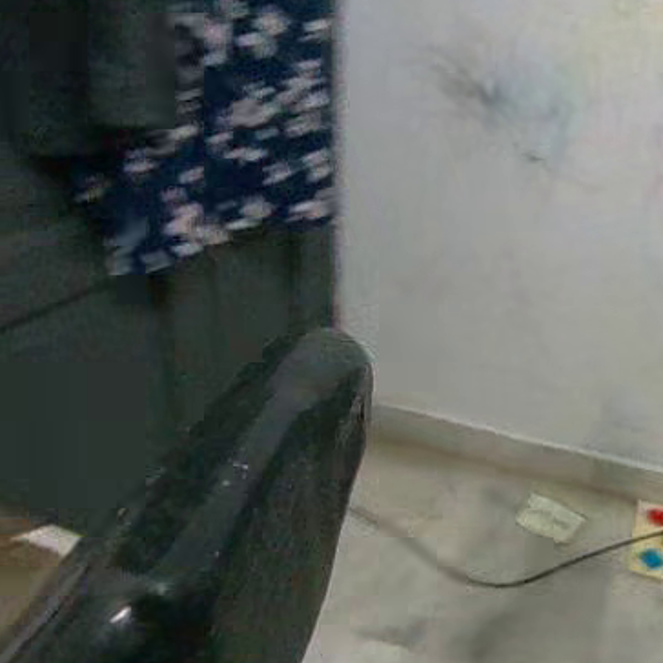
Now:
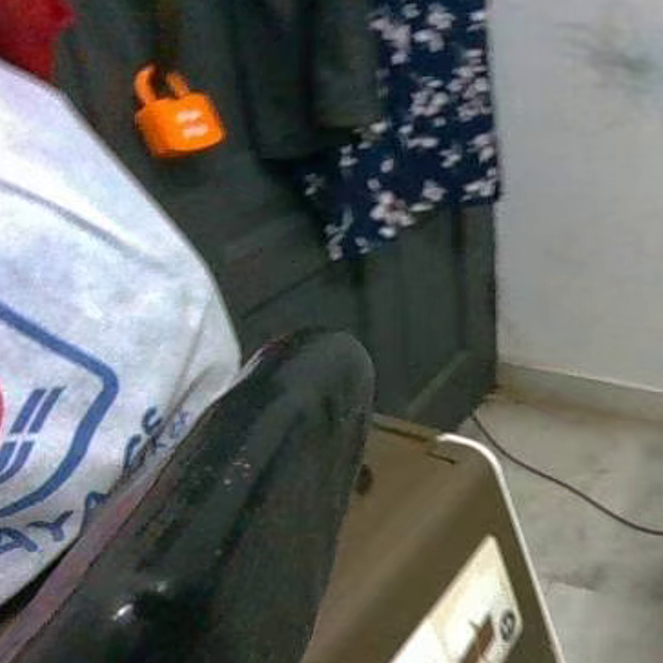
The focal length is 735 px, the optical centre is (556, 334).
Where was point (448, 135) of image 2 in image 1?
[274, 150]
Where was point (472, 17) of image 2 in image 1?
[306, 26]
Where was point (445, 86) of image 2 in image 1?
[273, 97]
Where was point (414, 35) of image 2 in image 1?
[236, 38]
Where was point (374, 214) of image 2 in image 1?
[169, 228]
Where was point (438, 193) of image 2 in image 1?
[261, 212]
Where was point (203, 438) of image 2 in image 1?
on the gripper
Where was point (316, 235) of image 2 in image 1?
[91, 247]
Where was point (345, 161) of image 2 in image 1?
[131, 166]
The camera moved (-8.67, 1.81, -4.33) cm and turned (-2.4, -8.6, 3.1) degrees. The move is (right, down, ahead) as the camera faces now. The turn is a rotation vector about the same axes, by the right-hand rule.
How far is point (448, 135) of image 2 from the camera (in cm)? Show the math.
Match in image 1: (274, 150)
Lens distortion: small
Corrected for the turn = (274, 150) rotated by (2.4, 8.6, -3.1) degrees = (382, 138)
Shift in x = 382 − 448 = -66 px
Pixels from centre = 382 − 556 = -174 px
Depth = (focal length × move right − pixels from centre × move ahead) / shift = (735 × (-8.67) − (-174) × (-4.33)) / (-66) = (-6372.45 − 753.42) / (-66) = -7125.87 / (-66) = 108.0 cm
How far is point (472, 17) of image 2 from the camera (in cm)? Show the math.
Match in image 1: (306, 26)
Lens distortion: small
Corrected for the turn = (306, 26) rotated by (2.4, 8.6, -3.1) degrees = (404, 13)
Shift in x = 404 − 472 = -68 px
Pixels from centre = 404 − 556 = -152 px
Depth = (focal length × move right − pixels from centre × move ahead) / shift = (735 × (-8.67) − (-152) × (-4.33)) / (-68) = (-6372.45 − 658.16) / (-68) = -7030.61 / (-68) = 103.4 cm
